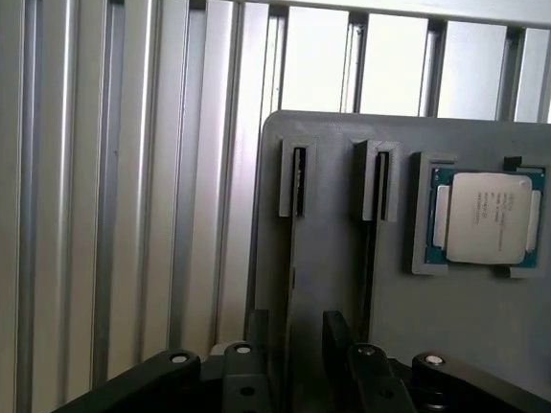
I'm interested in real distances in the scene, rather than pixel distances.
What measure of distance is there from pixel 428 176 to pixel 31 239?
0.202 meters

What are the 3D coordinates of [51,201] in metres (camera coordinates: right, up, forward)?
(-0.115, 0.002, 0.190)

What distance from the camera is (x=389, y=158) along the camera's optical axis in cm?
16.3

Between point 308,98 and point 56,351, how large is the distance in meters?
0.186

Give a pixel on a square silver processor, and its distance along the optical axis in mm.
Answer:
(489, 218), 175 mm

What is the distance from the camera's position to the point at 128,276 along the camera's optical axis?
0.633ft

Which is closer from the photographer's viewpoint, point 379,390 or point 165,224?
point 379,390

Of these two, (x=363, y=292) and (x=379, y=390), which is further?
(x=363, y=292)

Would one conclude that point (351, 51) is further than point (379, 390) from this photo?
Yes

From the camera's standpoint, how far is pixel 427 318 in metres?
0.191

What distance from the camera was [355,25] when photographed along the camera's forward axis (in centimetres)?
19.3

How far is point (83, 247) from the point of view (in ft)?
0.628

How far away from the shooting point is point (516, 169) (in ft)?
0.591

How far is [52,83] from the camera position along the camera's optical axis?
0.612 ft

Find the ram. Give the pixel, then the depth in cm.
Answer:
(297,183), 16.3 cm

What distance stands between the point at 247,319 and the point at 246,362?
98 millimetres

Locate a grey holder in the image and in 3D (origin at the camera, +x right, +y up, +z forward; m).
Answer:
(329, 249), at (0.026, -0.021, 0.188)

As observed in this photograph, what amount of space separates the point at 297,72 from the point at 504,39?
0.106 m

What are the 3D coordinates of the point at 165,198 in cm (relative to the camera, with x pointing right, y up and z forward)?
(-5.7, 0.4, 19.2)

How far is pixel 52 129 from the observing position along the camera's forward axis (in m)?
0.188
